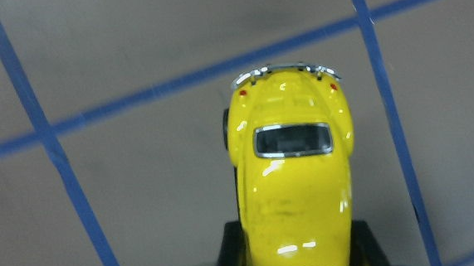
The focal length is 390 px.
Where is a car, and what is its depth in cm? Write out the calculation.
Pixel: (288, 131)
Edge pixels: (236, 184), (350, 182)
Size in pixels = √((350 - 236)² + (184 - 182)²) = 114 px
Physical size ≈ 4.3 cm
Distance from the camera = focal length × physical size / size in pixels = 390 × 4.3 / 114 = 14.7 cm
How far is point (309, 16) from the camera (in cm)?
28.5
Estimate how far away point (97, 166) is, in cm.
27.5
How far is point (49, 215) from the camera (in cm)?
27.4
